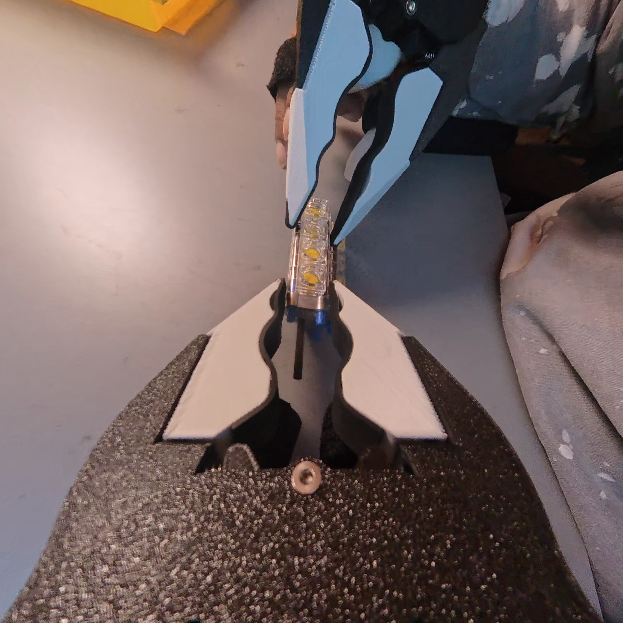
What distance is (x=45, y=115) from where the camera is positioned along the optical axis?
0.655 ft

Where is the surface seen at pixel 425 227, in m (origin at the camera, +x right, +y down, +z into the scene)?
(0.101, -0.074, 0.231)

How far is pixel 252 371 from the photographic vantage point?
81 millimetres

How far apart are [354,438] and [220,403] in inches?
1.50

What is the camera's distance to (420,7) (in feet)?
0.406

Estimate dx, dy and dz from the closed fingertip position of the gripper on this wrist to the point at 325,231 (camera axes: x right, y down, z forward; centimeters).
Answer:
(0.8, -3.4, 0.8)

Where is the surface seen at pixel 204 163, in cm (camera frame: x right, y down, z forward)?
(-8.7, -12.0, 21.2)

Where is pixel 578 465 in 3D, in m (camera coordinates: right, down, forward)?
(0.157, 0.091, 0.154)

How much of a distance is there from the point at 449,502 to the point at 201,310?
0.512ft

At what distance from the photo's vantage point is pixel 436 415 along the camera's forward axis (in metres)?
0.068

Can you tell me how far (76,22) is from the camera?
24.5 centimetres

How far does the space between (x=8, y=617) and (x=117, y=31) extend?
40.6 centimetres

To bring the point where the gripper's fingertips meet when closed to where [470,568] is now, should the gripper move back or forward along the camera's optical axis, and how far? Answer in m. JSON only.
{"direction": "back", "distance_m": 0.112}

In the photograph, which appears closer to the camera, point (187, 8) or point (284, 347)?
point (284, 347)

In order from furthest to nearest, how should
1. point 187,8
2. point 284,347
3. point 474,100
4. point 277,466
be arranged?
1. point 187,8
2. point 474,100
3. point 284,347
4. point 277,466

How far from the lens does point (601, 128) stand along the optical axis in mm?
255

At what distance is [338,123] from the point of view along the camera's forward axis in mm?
264

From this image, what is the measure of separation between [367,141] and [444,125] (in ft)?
0.485

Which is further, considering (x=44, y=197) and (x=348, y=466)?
(x=44, y=197)

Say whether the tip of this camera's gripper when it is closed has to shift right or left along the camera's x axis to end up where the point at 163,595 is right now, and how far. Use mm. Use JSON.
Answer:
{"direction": "left", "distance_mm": 22}

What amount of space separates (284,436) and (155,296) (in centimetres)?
11.6

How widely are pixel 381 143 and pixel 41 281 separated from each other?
21.5 cm

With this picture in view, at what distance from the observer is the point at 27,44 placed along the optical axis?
0.223 metres

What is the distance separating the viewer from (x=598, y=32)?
0.706 feet

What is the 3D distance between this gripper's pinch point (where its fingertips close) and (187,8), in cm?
36.2

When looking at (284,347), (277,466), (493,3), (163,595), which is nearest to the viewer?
(163,595)

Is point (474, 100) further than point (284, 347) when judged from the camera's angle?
Yes
